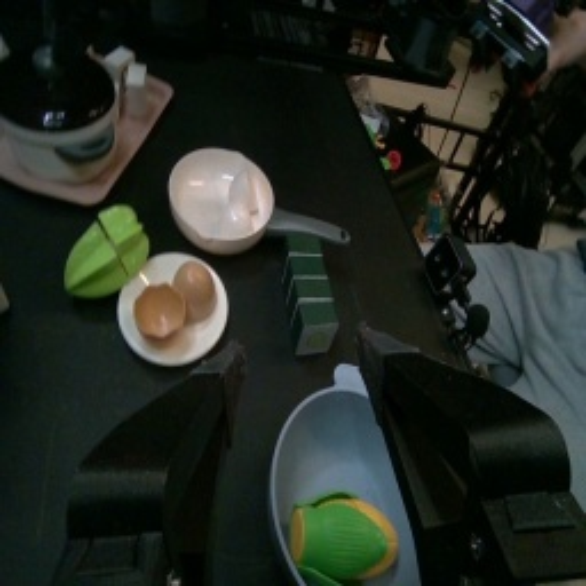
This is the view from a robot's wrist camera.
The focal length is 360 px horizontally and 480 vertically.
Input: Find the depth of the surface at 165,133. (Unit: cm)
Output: 46 centimetres
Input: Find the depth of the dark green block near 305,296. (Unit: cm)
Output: 34 centimetres
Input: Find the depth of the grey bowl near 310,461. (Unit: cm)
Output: 28 centimetres
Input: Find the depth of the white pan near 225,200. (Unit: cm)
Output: 41 centimetres
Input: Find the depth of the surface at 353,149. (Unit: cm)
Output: 55 centimetres
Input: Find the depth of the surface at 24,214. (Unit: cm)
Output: 35 centimetres
